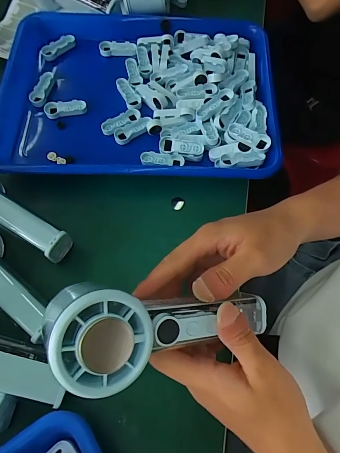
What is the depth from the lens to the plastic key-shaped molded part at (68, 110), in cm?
38.9
